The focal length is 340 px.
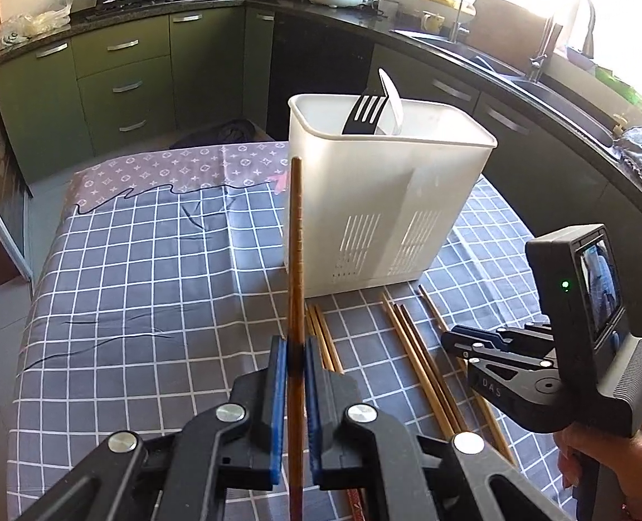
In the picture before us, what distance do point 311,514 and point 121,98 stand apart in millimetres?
1757

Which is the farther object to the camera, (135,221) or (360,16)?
(360,16)

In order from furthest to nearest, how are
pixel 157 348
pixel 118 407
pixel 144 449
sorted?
pixel 157 348 > pixel 118 407 > pixel 144 449

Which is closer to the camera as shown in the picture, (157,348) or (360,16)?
(157,348)

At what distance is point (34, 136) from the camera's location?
43.49 inches

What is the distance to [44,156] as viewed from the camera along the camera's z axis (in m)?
1.22

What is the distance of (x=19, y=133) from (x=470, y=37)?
2.02 meters

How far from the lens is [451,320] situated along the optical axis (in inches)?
11.95

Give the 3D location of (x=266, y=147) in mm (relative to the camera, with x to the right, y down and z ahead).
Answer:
(-74, -158, 455)

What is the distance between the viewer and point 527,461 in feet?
0.70

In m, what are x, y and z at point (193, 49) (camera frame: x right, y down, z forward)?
(-0.606, -1.049, 1.376)

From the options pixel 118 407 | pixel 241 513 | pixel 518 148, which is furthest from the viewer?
pixel 518 148

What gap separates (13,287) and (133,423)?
1.32m

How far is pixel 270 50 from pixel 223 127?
1.960ft

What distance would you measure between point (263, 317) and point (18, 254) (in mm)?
1237

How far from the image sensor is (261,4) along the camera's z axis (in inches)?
49.37

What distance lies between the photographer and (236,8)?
4.365 feet

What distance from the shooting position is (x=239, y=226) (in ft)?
1.12

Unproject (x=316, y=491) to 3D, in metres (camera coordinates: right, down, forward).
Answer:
(0.000, 0.154, 0.191)

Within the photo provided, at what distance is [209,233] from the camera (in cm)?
33.2

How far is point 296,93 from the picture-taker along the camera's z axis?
139.6cm

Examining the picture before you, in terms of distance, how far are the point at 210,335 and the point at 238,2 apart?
1.73 meters

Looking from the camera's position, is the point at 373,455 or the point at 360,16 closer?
the point at 373,455
